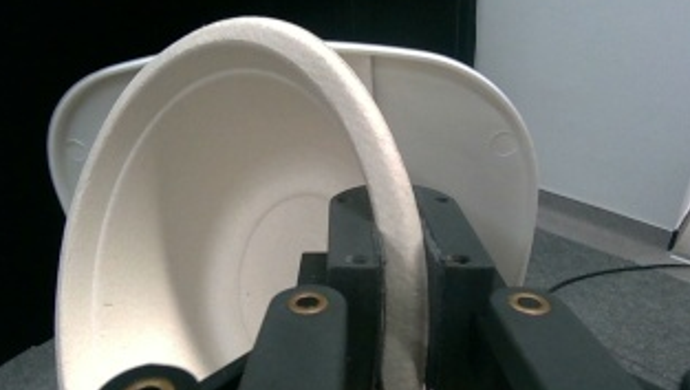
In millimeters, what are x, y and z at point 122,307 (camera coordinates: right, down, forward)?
(-85, 43, 183)

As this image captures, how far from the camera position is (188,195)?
0.622 feet

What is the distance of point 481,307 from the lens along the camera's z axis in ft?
0.244

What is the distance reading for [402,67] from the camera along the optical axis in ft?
0.475

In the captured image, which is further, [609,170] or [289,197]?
[609,170]

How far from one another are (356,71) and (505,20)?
5.253 ft

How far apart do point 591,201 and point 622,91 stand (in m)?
0.398

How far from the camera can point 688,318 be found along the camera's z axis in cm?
127.7

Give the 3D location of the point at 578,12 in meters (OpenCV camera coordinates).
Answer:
(0.689, -0.540, 1.407)

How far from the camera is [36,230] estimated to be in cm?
106.3

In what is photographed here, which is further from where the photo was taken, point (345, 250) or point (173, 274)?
point (173, 274)

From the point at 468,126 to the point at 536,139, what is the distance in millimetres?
1667

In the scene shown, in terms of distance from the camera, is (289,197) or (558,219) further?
(558,219)

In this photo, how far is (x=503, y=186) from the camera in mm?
149

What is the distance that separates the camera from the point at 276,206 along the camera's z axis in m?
0.190

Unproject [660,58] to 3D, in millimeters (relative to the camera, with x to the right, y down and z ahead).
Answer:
(877, -380, 1322)

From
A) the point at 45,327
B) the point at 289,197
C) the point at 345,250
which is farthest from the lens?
the point at 45,327

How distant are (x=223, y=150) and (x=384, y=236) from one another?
4.60 inches

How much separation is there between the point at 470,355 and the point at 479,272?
0.014 m

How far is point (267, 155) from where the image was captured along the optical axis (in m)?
0.186

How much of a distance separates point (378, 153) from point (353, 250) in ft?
0.065

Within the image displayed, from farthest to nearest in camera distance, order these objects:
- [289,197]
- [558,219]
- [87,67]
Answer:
[558,219] → [87,67] → [289,197]

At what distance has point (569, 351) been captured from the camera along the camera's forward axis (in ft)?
0.196
